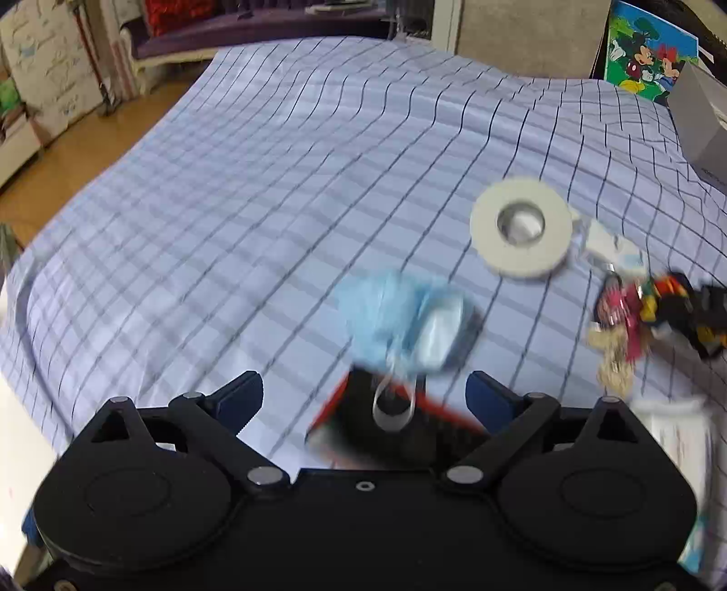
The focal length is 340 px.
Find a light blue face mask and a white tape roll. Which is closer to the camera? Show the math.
Light blue face mask: at (405, 323), depth ≈ 20.9 cm
White tape roll: at (521, 222), depth ≈ 26.9 cm
Compare the depths: 20.9 < 26.9
Closer to the camera: light blue face mask
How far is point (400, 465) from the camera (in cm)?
17.9
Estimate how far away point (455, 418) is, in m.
0.190
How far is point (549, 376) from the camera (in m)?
0.222
